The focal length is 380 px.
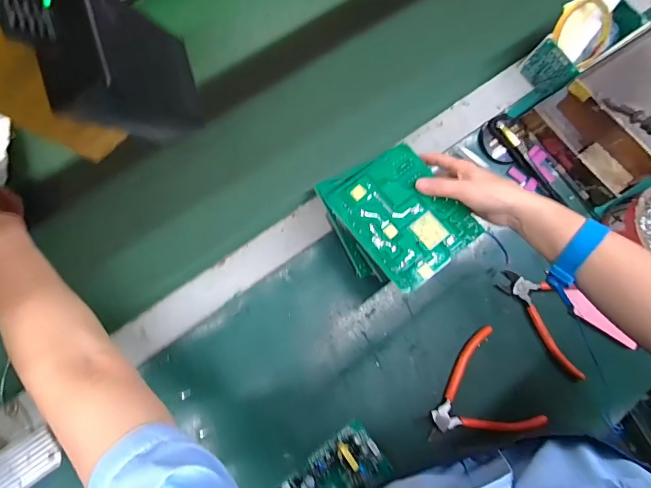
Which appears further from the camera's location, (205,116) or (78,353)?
(205,116)

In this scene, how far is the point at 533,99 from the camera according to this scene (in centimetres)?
57.5

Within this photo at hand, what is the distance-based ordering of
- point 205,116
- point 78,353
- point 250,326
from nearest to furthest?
point 78,353
point 250,326
point 205,116

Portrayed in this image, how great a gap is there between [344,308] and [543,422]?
0.889 feet

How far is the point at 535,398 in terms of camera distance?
19.74 inches

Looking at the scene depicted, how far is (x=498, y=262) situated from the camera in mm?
520

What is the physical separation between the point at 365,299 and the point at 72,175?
0.409 metres

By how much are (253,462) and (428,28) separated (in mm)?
648

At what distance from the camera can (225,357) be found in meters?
0.448

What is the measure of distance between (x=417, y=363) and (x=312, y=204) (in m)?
0.236

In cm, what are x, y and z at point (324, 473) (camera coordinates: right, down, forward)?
(-0.2, 25.4, 42.4)

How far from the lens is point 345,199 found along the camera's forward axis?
411mm

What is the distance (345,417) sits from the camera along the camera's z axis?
0.449 m

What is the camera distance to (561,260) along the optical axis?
385 millimetres

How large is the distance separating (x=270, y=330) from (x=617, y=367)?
1.379 ft

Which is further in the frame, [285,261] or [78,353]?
[285,261]

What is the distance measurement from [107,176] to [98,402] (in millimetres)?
323

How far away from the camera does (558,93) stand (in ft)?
1.800

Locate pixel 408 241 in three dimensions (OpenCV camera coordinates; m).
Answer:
(0.086, -0.003, 0.408)

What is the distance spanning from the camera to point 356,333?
47.6cm

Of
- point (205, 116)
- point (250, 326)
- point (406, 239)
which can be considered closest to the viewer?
point (406, 239)

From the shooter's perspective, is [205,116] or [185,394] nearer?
[185,394]

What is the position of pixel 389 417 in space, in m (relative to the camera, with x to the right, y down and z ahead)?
(0.074, 0.204, 0.457)
